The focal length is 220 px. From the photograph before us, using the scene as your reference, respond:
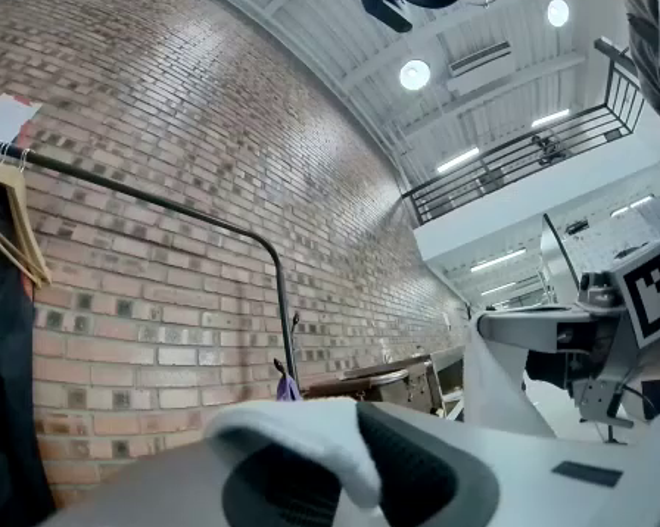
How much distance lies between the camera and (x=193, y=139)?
0.893m

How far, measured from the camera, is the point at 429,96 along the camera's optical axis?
408.4 cm

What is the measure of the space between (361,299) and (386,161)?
4.060m

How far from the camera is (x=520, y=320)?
5.73 inches

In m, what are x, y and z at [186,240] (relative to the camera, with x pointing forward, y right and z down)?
(0.715, -0.497, -0.088)

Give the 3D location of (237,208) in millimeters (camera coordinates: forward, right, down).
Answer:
(955, -405, -247)

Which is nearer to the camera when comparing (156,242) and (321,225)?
(156,242)

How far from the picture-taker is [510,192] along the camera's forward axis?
2722 mm

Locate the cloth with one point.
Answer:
[302, 434]

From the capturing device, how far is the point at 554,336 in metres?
0.118

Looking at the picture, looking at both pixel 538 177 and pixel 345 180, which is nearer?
pixel 345 180

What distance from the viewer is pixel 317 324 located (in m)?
1.041

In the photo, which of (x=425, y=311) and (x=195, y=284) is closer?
(x=195, y=284)

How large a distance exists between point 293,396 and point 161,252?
0.596 meters

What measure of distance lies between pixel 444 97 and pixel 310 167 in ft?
15.594

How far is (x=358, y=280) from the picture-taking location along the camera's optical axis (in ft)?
5.012

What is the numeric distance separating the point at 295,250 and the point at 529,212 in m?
3.392

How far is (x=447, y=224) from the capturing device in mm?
3334
